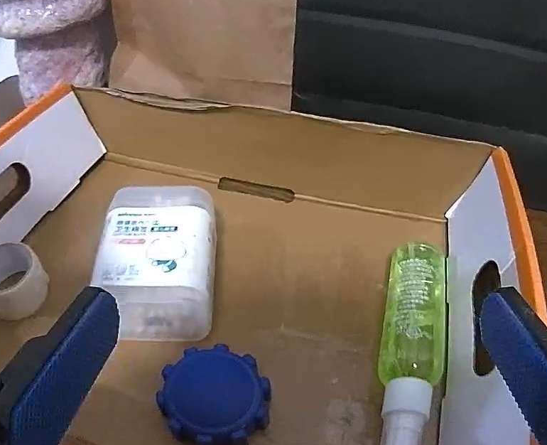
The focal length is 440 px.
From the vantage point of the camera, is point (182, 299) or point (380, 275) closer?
point (182, 299)

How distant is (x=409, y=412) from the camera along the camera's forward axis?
0.171m

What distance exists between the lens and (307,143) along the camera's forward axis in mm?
283

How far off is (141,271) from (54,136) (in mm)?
159

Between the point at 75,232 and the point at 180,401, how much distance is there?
0.156m

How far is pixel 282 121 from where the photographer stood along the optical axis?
0.278 meters

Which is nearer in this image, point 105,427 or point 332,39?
point 105,427

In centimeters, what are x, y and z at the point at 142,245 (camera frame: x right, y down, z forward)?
(-6.8, 1.3, 21.9)

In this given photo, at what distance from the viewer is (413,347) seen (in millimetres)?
192

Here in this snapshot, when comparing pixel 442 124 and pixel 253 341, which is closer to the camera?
pixel 253 341

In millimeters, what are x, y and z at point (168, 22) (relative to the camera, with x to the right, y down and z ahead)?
(-96, -173, 347)

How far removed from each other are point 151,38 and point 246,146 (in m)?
0.165

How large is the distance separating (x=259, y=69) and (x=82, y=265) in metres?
0.206

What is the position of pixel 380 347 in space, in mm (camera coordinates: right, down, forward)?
(56, 68, 223)

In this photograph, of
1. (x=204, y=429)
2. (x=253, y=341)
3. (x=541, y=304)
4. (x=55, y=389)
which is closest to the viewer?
(x=55, y=389)

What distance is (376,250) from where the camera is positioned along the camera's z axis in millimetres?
277

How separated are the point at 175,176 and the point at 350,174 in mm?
135

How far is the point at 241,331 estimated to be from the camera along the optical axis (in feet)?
0.760

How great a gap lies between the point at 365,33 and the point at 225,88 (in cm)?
13.5

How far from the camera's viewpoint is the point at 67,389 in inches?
3.25

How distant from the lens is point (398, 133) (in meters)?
0.259

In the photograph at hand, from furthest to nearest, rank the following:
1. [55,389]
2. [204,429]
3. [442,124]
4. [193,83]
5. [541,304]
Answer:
1. [193,83]
2. [442,124]
3. [204,429]
4. [541,304]
5. [55,389]

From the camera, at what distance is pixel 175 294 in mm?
202
